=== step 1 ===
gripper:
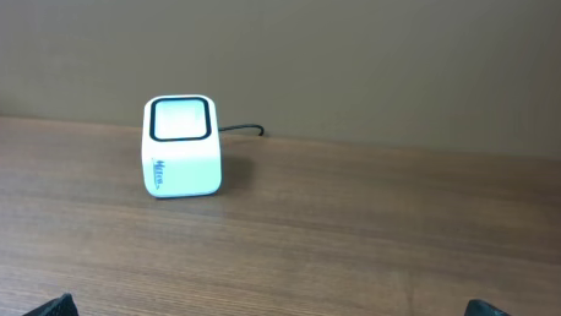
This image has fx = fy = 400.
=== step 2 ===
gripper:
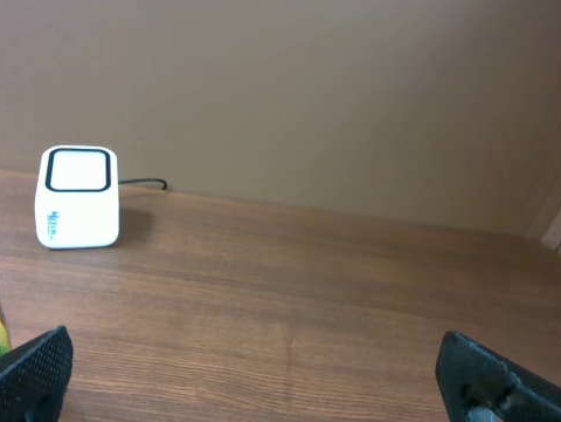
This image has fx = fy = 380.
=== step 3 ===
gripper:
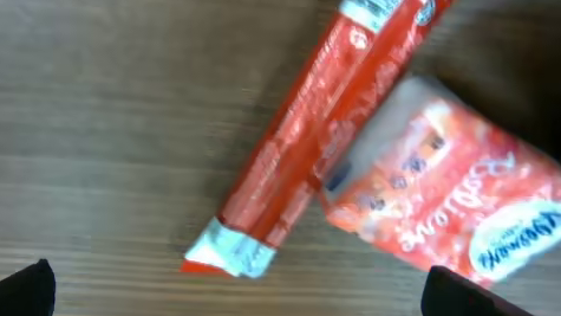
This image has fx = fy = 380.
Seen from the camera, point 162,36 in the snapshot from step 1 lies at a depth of 0.599 meters.
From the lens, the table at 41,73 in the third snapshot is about 0.121 meters away.
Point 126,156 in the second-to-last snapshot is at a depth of 0.599 meters.
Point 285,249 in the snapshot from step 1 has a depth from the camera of 0.389 meters.
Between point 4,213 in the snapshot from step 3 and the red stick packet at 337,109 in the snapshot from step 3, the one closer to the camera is the red stick packet at 337,109 in the snapshot from step 3.
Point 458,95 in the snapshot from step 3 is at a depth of 0.138 meters.
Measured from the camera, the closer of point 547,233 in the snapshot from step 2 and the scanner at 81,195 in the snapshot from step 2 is the scanner at 81,195 in the snapshot from step 2.
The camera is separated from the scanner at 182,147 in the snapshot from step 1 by 0.454 meters.
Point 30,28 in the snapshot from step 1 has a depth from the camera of 0.619 meters.
